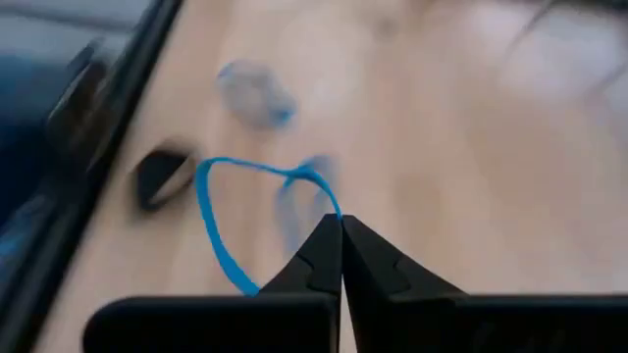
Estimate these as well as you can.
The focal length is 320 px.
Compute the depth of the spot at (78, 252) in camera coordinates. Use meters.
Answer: 0.17 m
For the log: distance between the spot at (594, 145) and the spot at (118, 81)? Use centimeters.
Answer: 43 cm
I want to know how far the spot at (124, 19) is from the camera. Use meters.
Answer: 0.28 m
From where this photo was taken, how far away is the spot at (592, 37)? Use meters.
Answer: 0.46 m
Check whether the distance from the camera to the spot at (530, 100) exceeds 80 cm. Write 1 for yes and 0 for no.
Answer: 0
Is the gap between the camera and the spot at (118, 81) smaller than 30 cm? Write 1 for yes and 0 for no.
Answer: 1
